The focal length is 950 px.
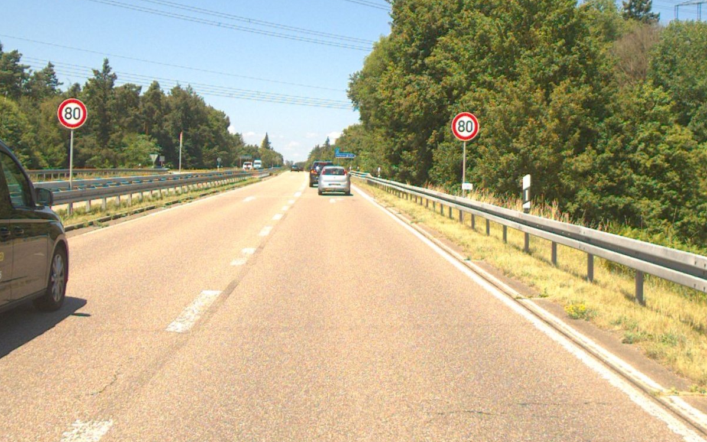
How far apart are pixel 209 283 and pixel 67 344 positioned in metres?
4.26

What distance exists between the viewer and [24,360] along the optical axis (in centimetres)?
746

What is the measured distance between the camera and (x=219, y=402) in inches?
249

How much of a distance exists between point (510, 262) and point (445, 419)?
29.9 ft

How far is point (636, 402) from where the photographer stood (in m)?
6.48

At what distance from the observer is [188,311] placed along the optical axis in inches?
400

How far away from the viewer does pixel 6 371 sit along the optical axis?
23.4ft

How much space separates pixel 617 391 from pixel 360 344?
247 cm

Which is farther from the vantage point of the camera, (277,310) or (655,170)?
(655,170)

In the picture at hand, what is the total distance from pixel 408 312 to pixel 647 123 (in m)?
40.0

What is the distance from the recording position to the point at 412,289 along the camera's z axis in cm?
1206

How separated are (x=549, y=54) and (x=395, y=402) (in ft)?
121

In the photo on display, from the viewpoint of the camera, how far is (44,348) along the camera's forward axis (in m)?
7.95

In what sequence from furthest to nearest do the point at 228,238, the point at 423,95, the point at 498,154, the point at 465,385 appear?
the point at 423,95
the point at 498,154
the point at 228,238
the point at 465,385

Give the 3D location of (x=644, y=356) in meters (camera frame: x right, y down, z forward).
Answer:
(2.41, 1.07, 7.97)

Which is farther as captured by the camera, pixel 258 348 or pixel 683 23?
pixel 683 23

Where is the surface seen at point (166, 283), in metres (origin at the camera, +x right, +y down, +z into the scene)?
(-2.42, 0.78, 12.41)

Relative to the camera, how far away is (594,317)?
9866mm

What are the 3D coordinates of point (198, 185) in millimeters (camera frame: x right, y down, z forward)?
(-8353, -1842, 51234)

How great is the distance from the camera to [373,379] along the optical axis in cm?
696

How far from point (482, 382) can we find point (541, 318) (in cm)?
309

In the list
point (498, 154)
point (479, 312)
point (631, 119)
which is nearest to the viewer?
point (479, 312)

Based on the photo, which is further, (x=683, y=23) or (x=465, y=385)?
(x=683, y=23)
